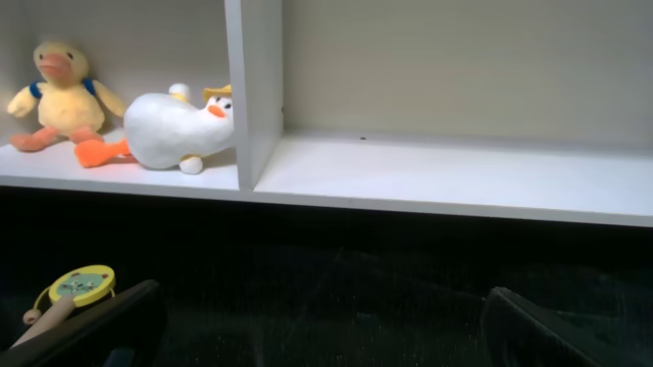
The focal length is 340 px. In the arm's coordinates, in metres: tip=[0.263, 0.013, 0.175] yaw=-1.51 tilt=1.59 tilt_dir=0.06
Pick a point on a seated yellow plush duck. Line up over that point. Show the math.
Seated yellow plush duck: pixel (66, 95)
Going straight down, the gripper lands: below the picture
Error right in the picture ≈ -0.301 m
Error up in the picture ≈ 0.305 m
Picture right, in the arm's axes = (cos(yaw), sin(yaw)) = (cos(-1.51), sin(-1.51)) = (0.061, -0.998)
Picture up, in the arm's axes = (-sin(yaw), cos(yaw)) = (0.998, 0.061)
Move = error right * picture right + error up * picture up = -0.301 * (0.061, -0.998) + 0.305 * (0.998, 0.061) = (0.286, 0.319) m
Target = tip + move = (0.263, 0.013) + (0.286, 0.319) = (0.549, 0.332) m
Length of the move = sqrt(0.286^2 + 0.319^2) = 0.428 m
Lined up before moving (within 0.02 m)? 0.428 >= 0.02, so no
